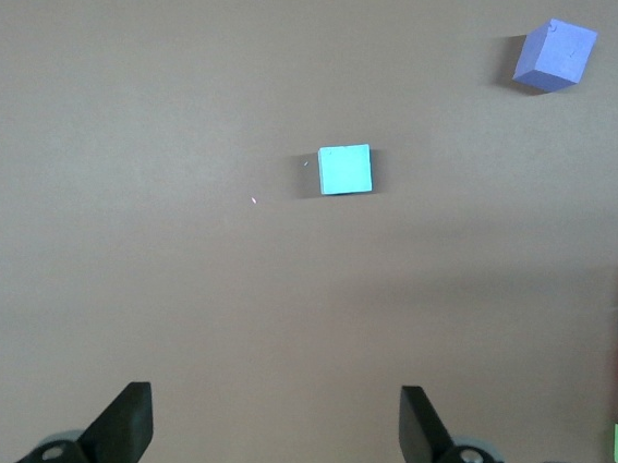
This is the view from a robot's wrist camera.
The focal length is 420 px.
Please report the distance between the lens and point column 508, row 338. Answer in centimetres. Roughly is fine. About 63 cm.
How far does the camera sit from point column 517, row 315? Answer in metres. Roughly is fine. Roughly 0.62 m from the viewpoint.
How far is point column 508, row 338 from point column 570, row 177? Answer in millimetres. 249 mm
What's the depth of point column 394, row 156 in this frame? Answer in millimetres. It's 596 mm away.
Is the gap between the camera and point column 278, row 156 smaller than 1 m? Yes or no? Yes
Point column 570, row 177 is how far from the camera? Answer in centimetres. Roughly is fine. I'd say 60 cm.
